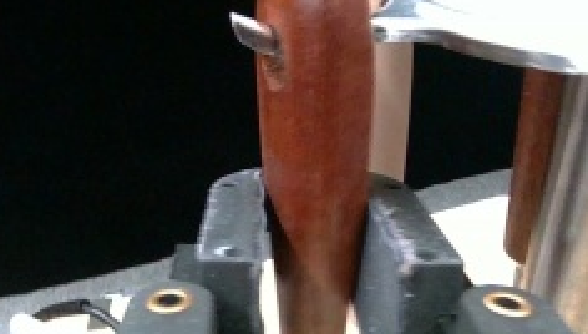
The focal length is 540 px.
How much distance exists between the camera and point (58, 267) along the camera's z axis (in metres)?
1.323

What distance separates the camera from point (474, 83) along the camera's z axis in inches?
54.08

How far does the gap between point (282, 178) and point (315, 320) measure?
0.026m

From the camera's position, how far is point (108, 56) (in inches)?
41.83

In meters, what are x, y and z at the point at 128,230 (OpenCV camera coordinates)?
(-0.411, 0.157, 1.311)

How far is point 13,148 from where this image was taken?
43.92 inches

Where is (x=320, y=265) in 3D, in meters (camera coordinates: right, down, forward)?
(0.004, 0.016, 0.088)

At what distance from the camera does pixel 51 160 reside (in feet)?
3.782

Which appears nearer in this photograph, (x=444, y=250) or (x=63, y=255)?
(x=444, y=250)

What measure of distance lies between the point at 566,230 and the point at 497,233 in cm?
54.3

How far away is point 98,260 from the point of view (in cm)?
134.4

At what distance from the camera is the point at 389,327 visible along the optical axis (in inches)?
2.99

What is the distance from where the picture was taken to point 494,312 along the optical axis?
0.067 m

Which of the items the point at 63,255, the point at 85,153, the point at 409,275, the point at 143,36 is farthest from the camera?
the point at 63,255

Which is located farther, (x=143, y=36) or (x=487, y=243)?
(x=143, y=36)

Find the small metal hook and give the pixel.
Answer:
(255,33)

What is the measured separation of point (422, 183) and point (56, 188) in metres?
0.948

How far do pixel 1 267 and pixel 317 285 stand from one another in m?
1.414
